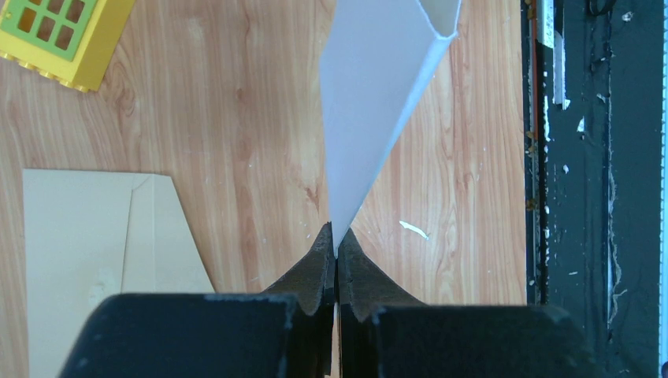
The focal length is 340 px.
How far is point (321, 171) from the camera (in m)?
0.311
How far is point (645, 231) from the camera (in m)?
0.335
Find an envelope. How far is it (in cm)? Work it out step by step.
Position in the image: (109, 244)
Endpoints: (26, 273), (203, 267)
Size in pixels = √((203 − 26)² + (273 − 267)²) = 177 px
Physical size ≈ 15.5 cm
Depth = focal length × physical size ÷ size in pixels = 340 × 15.5 ÷ 177 = 29.8 cm
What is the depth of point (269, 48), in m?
0.298
